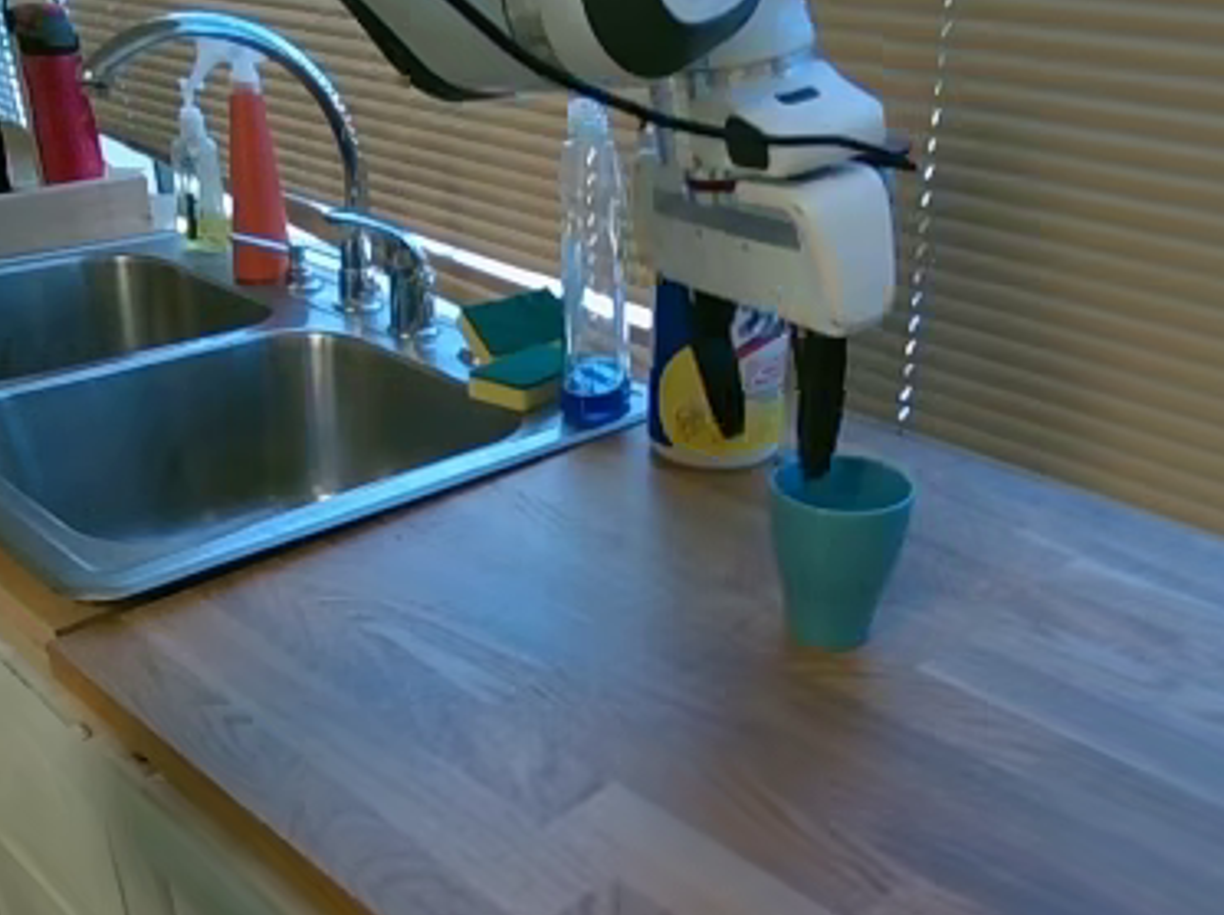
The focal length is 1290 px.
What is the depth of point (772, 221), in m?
0.64
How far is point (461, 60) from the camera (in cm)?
58.7
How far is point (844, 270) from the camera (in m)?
0.61
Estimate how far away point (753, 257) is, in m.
0.67
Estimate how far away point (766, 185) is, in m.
0.61
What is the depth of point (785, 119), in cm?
58.9
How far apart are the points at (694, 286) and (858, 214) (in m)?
0.16
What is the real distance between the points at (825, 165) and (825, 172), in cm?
0.6
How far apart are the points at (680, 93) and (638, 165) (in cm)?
11.5
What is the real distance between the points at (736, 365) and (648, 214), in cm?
10.1
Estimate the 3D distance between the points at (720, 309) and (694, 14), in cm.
22.3
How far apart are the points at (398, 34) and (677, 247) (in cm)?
20.0
